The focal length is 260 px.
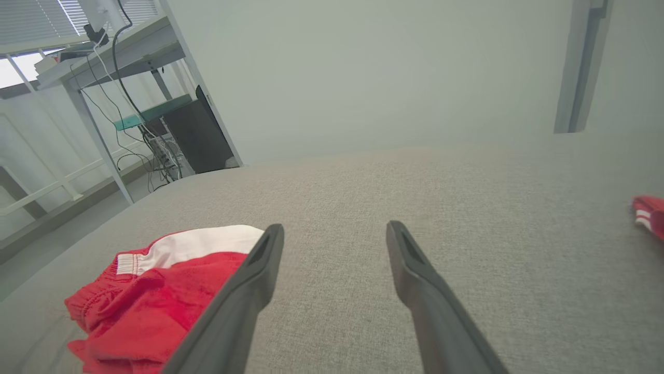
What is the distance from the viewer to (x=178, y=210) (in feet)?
1.423

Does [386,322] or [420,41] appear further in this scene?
[420,41]

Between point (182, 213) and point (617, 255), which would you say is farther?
point (182, 213)

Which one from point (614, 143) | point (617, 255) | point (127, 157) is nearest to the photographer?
point (617, 255)

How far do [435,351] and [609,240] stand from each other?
0.220 m

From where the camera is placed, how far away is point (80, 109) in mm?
1219

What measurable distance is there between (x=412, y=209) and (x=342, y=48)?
1.873ft

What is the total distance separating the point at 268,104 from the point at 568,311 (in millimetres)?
852

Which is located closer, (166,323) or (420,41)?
(166,323)

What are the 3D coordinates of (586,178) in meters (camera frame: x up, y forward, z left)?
(0.029, 0.247, -0.255)

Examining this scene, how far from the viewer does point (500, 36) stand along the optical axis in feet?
1.770

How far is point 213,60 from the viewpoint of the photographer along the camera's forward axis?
794mm

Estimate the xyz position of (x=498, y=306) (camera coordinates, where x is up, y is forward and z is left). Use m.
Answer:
(-0.066, 0.167, -0.110)

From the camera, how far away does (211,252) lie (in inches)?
9.43

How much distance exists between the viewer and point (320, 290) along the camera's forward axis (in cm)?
21.5

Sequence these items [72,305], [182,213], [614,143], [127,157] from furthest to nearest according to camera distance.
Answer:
1. [127,157]
2. [182,213]
3. [614,143]
4. [72,305]

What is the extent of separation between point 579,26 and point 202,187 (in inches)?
32.83

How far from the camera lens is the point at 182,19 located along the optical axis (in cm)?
74.4

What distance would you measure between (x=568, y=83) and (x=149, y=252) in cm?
83.7

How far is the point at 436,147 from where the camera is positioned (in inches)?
15.83

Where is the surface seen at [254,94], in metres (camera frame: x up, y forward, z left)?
(0.364, 0.814, 0.249)

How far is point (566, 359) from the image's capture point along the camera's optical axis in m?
0.136

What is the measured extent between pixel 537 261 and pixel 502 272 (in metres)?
0.028
